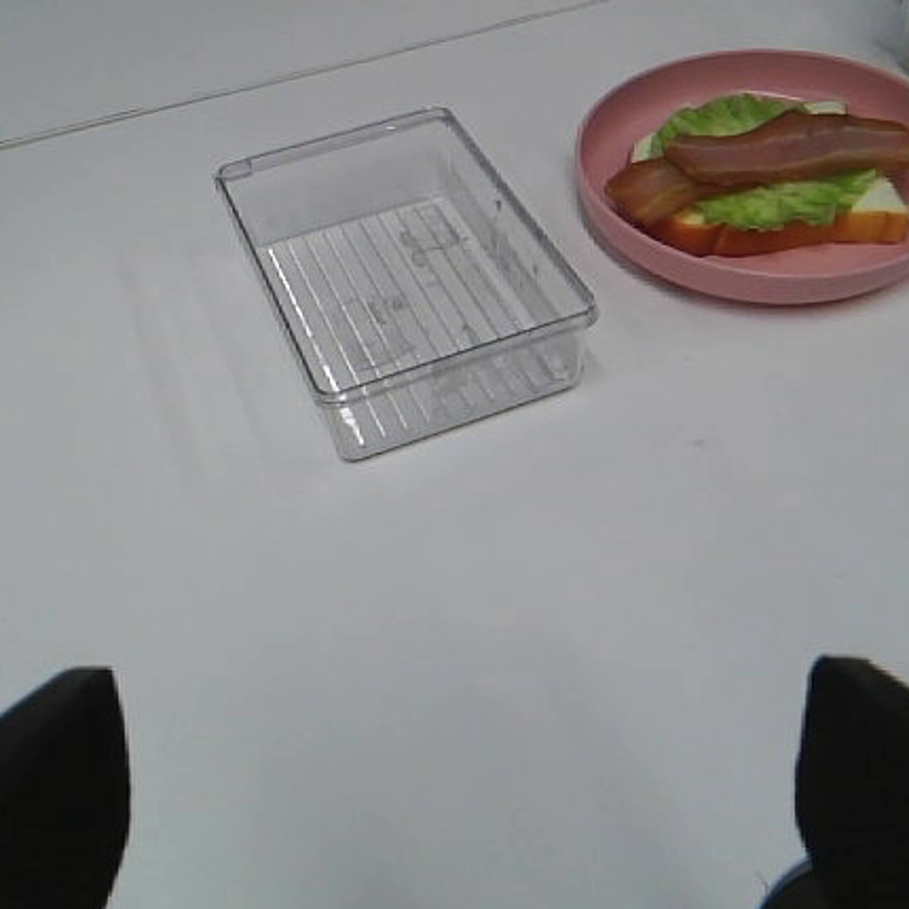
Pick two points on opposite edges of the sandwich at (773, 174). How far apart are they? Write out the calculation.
Actual span ≈ 14.1 cm
Opposite edges: (616, 174), (888, 174)
Span in pixels = 888 − 616 = 272 px
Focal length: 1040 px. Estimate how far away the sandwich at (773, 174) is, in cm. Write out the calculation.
Distance from the camera = focal length × actual span / span in pixels = 1040 × 14.1 / 272 = 53.9 cm
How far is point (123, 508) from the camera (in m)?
0.462
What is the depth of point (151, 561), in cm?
44.2
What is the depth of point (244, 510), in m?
0.458
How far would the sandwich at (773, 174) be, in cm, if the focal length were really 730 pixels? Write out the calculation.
Distance from the camera = focal length × actual span / span in pixels = 730 × 14.1 / 272 = 37.8 cm
